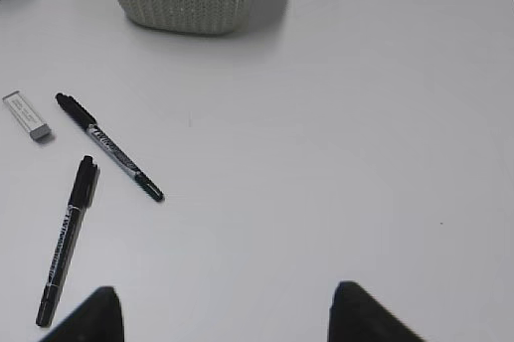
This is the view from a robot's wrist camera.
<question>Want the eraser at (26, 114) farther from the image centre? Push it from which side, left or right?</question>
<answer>right</answer>
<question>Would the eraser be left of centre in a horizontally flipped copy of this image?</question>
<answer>no</answer>
